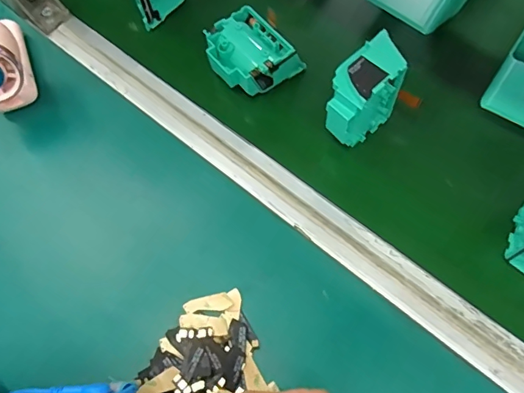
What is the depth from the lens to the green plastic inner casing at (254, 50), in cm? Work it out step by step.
Edge pixels: (222, 18), (268, 91)
True size across the view ~ 8.5 cm
Apparent size = sqrt((268 - 222)**2 + (91 - 18)**2) = 86 px
Focal length ~ 460 px
Depth = focal length * true size / apparent size = 460 * 8.5 / 86 = 45.5 cm
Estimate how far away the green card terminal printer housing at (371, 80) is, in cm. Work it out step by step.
Edge pixels: (325, 127), (403, 56)
True size across the view ~ 9.3 cm
Apparent size = sqrt((403 - 325)**2 + (127 - 56)**2) = 105 px
Depth = focal length * true size / apparent size = 460 * 9.3 / 105 = 40.7 cm
